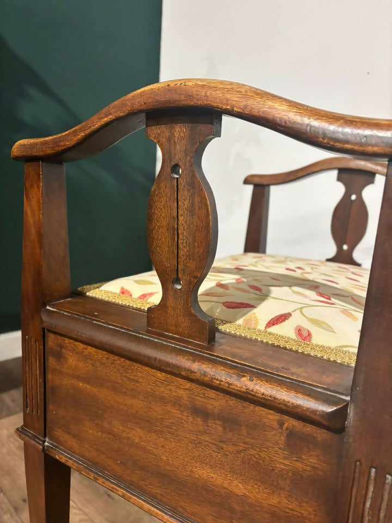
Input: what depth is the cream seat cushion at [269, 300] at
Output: 63.4 cm
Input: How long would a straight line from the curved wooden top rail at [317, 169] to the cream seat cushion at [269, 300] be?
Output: 52.9 cm
